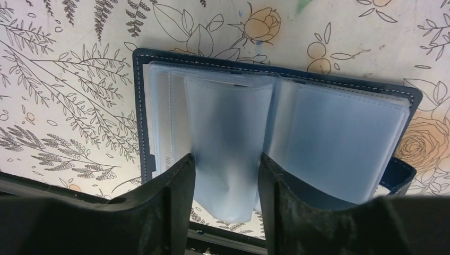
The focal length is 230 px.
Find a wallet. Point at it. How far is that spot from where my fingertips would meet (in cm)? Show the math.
Where the fingertips would meet: at (225, 158), depth ≈ 14.9 cm
Wallet: at (228, 111), depth ≈ 11.9 cm
Forward = object depth − fingertip depth = 11.9 − 14.9 = -3.0 cm
Right of the fingertips ≈ 0.2 cm
Down from the fingertips ≈ -2.8 cm
Distance = √(forward² + right² + down²) = √((-3.0)² + 0.2² + (-2.8)²) = 4.1 cm
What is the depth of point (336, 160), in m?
0.128
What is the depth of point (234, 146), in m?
0.129
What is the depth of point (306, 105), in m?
0.123
